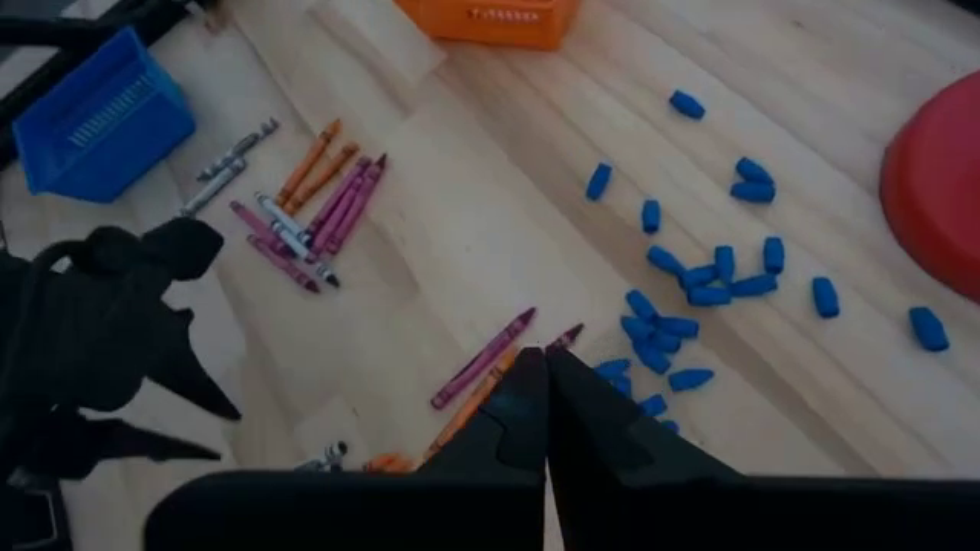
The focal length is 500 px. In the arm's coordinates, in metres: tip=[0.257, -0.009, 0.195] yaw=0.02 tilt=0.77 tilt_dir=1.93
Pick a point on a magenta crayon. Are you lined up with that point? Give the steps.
Magenta crayon: pixel (481, 361)
Spot straight below the gripper: (618, 427)
Error right in the picture: about -0.084 m
Error up in the picture: about 0.043 m
Picture right, in the arm's axes = (cos(yaw), sin(yaw)) = (cos(0.02), sin(0.02)) = (1.000, 0.020)
Picture up, in the arm's axes = (-sin(yaw), cos(yaw)) = (-0.020, 1.000)
Move = error right * picture right + error up * picture up = -0.084 * (1.000, 0.020) + 0.043 * (-0.020, 1.000) = (-0.085, 0.041) m
Goal = tip + move = (0.257, -0.009) + (-0.085, 0.041) = (0.172, 0.032) m
Distance to move = sqrt((-0.085)^2 + 0.041^2) = 0.094 m
Lined up (within 0.02 m)? 0.094 >= 0.02, so no
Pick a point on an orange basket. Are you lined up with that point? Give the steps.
Orange basket: pixel (525, 23)
Spot straight below the gripper: (618, 427)
Error right in the picture: about -0.041 m
Error up in the picture: about 0.291 m
Picture right, in the arm's axes = (cos(yaw), sin(yaw)) = (cos(0.02), sin(0.02)) = (1.000, 0.020)
Picture up, in the arm's axes = (-sin(yaw), cos(yaw)) = (-0.020, 1.000)
Move = error right * picture right + error up * picture up = -0.041 * (1.000, 0.020) + 0.291 * (-0.020, 1.000) = (-0.047, 0.290) m
Goal = tip + move = (0.257, -0.009) + (-0.047, 0.290) = (0.210, 0.281) m
Distance to move = sqrt((-0.047)^2 + 0.290^2) = 0.294 m
Lined up (within 0.02 m)? 0.294 >= 0.02, so no
